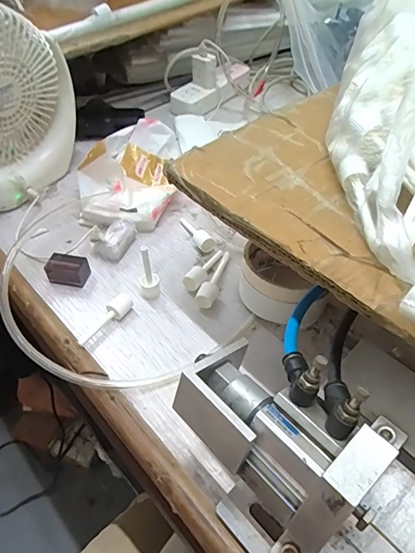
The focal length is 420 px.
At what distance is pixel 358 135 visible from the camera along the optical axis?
0.296 meters

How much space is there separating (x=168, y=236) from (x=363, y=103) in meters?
0.262

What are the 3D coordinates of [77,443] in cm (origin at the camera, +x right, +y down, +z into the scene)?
(-31.0, 39.6, 99.5)

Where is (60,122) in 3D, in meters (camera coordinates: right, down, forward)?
(-0.188, -0.197, 0.538)

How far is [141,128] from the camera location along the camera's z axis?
513 mm

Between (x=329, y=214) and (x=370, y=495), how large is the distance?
0.600 ft

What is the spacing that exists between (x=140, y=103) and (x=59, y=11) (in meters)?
0.190

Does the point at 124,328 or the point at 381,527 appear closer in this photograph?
the point at 381,527

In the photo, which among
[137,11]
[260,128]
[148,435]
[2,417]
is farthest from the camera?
[2,417]

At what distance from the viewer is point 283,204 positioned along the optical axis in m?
0.300

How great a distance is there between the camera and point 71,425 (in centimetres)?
100.6

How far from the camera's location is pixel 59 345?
38.4 centimetres

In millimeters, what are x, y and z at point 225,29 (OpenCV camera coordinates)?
(31, -425, 722)

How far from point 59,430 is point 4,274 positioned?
29.09 inches

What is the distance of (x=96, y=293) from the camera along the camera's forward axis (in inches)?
17.29

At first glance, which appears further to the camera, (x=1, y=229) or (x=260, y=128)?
(x=1, y=229)

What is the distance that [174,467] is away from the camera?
1.010 feet

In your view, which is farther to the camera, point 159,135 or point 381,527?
point 159,135

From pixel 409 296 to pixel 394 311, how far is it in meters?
0.011

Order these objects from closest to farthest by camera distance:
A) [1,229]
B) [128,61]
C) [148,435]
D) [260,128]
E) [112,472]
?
[148,435], [260,128], [1,229], [128,61], [112,472]

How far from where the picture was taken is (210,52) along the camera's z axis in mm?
647

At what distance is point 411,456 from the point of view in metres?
0.266

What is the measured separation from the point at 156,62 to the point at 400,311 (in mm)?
707
